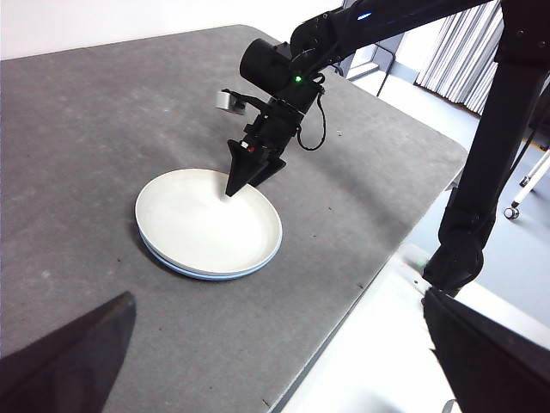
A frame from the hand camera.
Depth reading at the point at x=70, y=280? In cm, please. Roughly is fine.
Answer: 45 centimeters
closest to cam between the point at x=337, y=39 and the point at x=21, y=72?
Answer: The point at x=337, y=39
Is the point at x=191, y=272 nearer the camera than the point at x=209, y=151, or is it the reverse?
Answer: The point at x=191, y=272
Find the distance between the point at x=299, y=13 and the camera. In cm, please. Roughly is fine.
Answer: 144 centimeters
